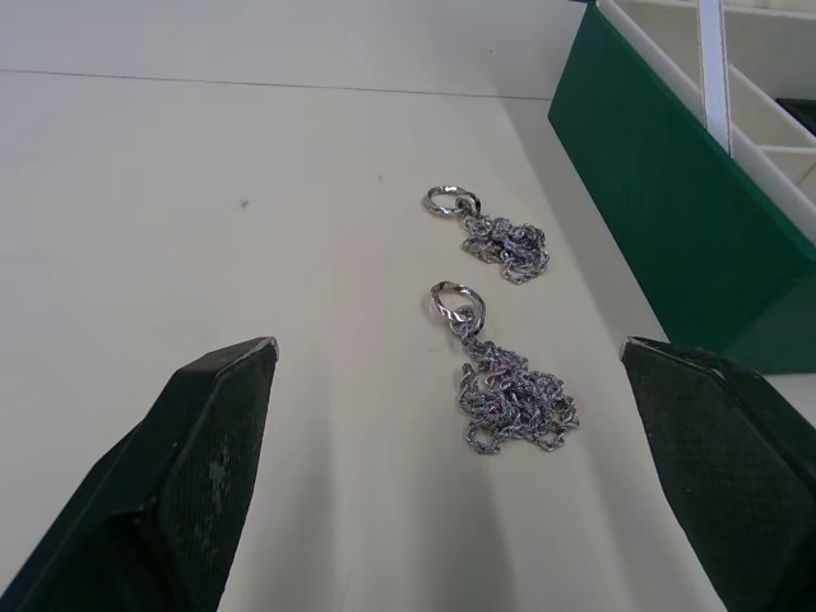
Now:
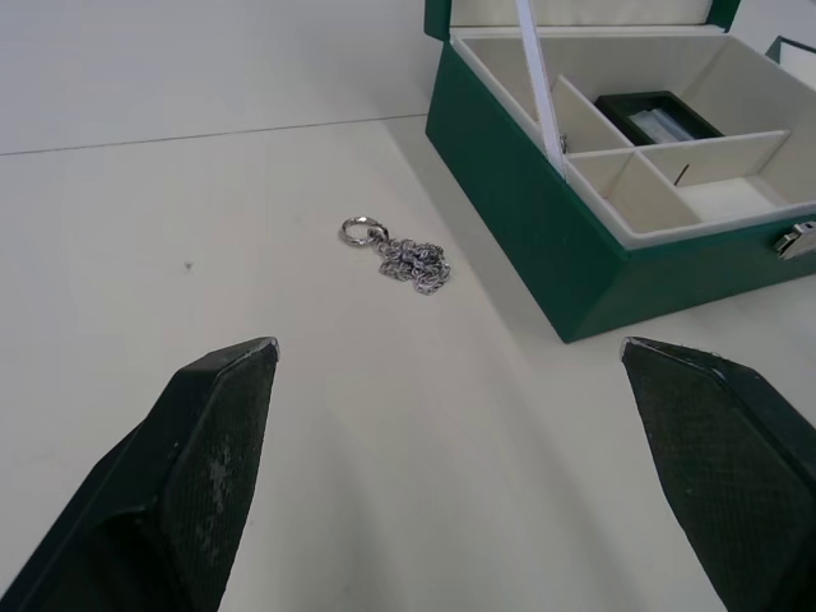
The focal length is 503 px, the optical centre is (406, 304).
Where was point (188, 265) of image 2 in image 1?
[243, 203]
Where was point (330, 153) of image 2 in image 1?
[434, 121]
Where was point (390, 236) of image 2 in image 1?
[482, 212]
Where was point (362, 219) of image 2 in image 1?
[452, 189]
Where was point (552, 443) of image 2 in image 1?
[655, 507]
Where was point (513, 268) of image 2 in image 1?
[632, 274]
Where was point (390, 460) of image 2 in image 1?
[420, 474]
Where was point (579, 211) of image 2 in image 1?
[745, 190]
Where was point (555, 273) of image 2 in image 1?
[692, 280]
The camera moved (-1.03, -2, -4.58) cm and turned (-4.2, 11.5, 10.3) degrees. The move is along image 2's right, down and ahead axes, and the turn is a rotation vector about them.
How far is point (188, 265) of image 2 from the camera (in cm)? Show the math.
Match in image 1: (243, 203)
Lens distortion: small
Corrected for the turn = (243, 203) rotated by (4.2, -11.5, -10.3) degrees = (97, 197)
Shift in x = 97 - 188 = -91 px
Pixels from centre = 97 - 406 = -309 px
Depth = (focal length * move right - pixels from centre * move ahead) / shift = (503 * (-1.03) - (-309) * (-4.58)) / (-91) = (-518.09 - 1415.22) / (-91) = -1933.31 / (-91) = 21.2 cm
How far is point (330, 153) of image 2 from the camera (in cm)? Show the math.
Match in image 1: (434, 121)
Lens distortion: small
Corrected for the turn = (434, 121) rotated by (4.2, -11.5, -10.3) degrees = (294, 82)
Shift in y = 82 - 153 = -71 px
Pixels from centre = 82 - 304 = -222 px
Depth = (focal length * move down - pixels from centre * move ahead) / shift = (503 * (-2) - (-222) * (-4.58)) / (-71) = (-1006 - 1016.76) / (-71) = -2022.76 / (-71) = 28.5 cm
